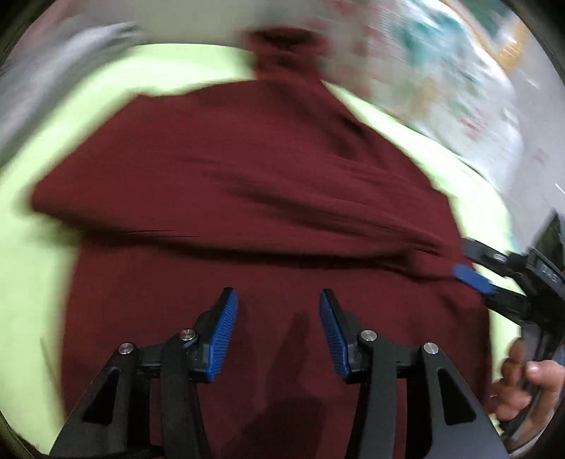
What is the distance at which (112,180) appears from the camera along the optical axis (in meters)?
0.128

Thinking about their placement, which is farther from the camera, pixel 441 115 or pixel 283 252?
pixel 441 115

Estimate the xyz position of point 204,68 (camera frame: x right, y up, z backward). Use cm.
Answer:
(-11.5, 26.1, -24.6)

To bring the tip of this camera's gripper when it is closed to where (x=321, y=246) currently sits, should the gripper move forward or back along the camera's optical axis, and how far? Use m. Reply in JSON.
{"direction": "forward", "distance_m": 0.036}

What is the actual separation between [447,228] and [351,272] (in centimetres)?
22.2

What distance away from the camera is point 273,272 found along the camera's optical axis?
0.151m

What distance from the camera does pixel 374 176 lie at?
0.240 metres

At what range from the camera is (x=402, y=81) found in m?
0.329

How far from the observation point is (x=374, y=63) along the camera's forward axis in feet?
0.997

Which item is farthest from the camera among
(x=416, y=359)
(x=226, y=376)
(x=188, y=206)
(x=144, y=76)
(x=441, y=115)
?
(x=441, y=115)

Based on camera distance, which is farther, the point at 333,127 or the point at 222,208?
the point at 333,127

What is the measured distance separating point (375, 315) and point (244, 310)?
10.4 cm

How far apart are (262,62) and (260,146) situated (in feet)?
0.641

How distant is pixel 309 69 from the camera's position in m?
0.268

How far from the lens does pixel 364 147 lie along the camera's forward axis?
10.33 inches

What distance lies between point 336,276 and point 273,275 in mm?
52

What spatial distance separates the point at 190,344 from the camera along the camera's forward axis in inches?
2.72

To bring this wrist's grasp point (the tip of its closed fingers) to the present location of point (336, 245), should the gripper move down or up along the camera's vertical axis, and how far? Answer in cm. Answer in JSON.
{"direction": "up", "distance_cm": 2.9}

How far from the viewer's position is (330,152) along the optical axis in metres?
0.242

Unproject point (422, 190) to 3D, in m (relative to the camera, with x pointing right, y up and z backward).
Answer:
(0.220, 0.073, -0.276)

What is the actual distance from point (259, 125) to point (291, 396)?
0.248 metres

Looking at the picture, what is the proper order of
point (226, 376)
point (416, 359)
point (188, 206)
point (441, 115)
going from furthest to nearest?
point (441, 115) → point (188, 206) → point (226, 376) → point (416, 359)

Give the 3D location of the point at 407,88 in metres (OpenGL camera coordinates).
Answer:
(0.291, 0.338, -0.340)

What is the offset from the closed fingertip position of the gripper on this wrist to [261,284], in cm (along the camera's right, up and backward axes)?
(-1.2, 0.3, -1.3)

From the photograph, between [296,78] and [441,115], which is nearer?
[296,78]

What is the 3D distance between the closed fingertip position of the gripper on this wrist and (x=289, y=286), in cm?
2.1

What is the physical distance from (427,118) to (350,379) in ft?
1.972
